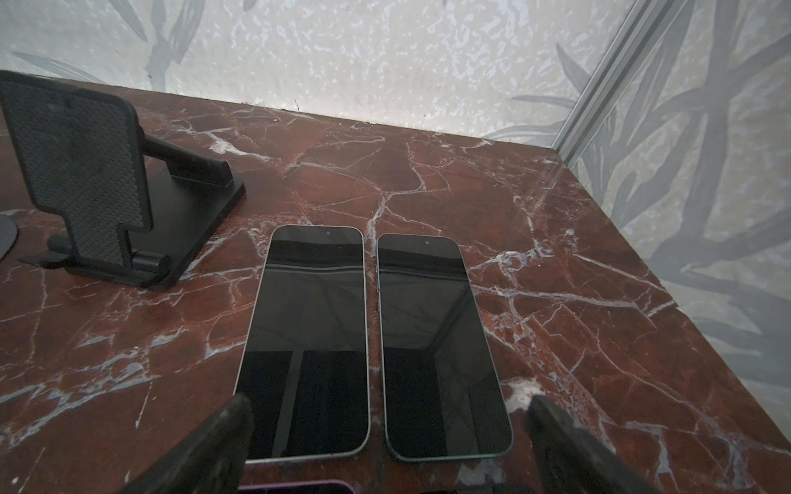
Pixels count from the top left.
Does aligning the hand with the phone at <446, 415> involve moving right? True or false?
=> true
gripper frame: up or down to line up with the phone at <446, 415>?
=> It's down.
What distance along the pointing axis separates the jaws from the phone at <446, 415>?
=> Looks like 3.6 cm.
